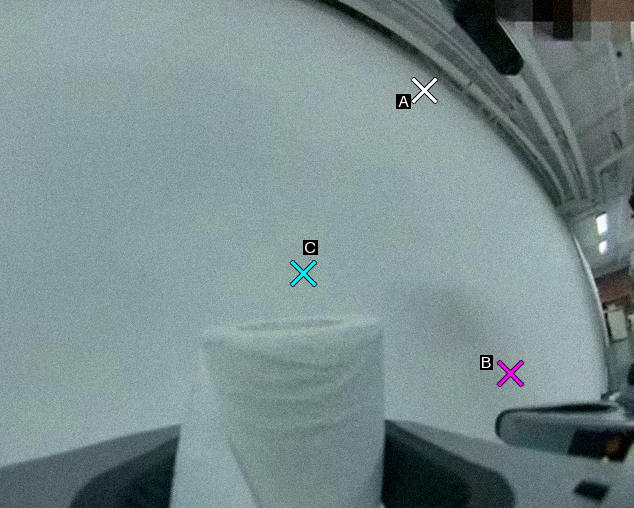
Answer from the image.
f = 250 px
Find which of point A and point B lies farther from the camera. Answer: That would be point A.
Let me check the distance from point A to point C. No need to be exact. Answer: The distance is about 958 mm.
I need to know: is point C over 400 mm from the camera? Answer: no
